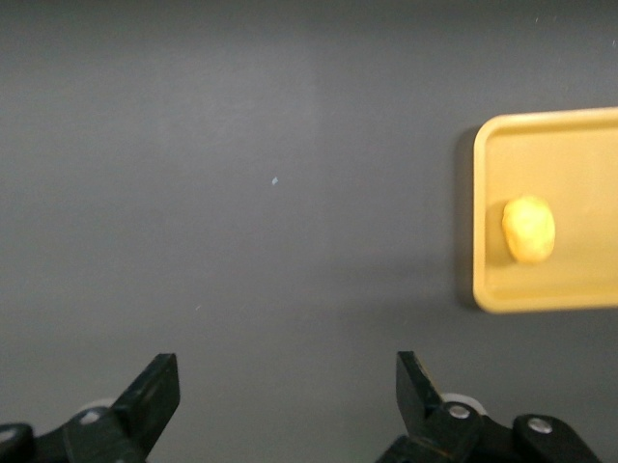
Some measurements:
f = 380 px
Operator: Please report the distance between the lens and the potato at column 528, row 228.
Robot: 46.9 centimeters.
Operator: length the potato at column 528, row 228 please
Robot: 8.8 centimeters.
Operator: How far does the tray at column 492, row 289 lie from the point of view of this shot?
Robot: 53.9 centimeters.
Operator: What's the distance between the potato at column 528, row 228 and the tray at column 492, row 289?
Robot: 11.3 centimeters.
